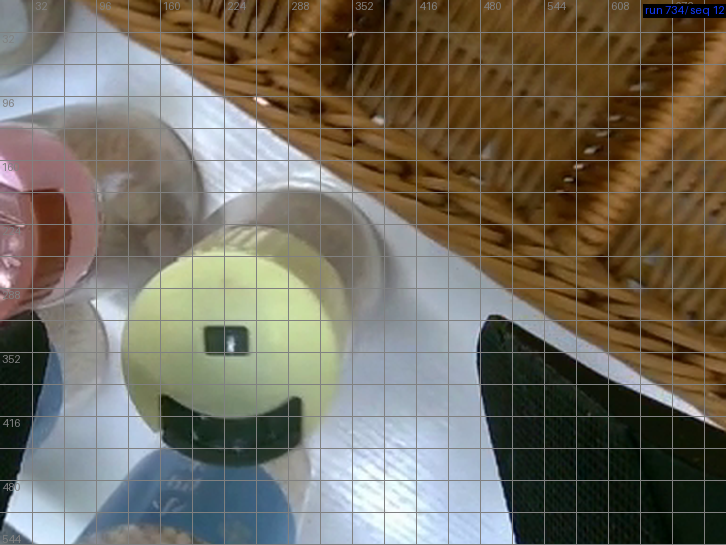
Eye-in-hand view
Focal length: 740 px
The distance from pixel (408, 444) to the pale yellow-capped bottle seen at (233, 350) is 13.0 cm.
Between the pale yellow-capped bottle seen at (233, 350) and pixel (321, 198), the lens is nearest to the pale yellow-capped bottle seen at (233, 350).
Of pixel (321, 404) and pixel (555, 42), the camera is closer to pixel (321, 404).
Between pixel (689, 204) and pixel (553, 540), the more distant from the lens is pixel (689, 204).
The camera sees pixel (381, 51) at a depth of 23.5 cm.
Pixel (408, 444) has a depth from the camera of 26.6 cm.
